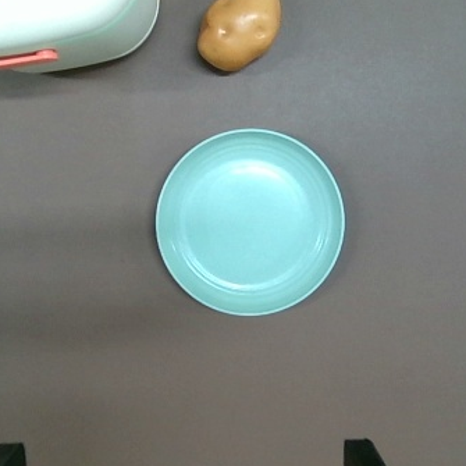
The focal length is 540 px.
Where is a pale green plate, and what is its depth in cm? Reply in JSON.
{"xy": [251, 221], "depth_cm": 57.5}
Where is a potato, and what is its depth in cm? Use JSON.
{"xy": [241, 25], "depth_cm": 49.8}
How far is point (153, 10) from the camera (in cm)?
49.7
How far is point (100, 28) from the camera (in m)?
0.418
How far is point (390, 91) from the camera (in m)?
0.559
